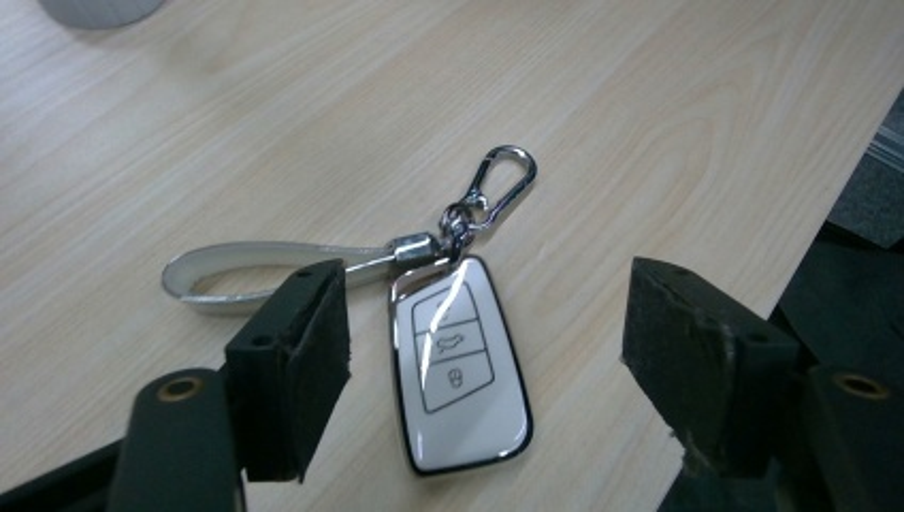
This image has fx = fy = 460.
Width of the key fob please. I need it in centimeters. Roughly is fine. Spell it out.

Four centimetres.

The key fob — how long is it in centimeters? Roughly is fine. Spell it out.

Six centimetres.

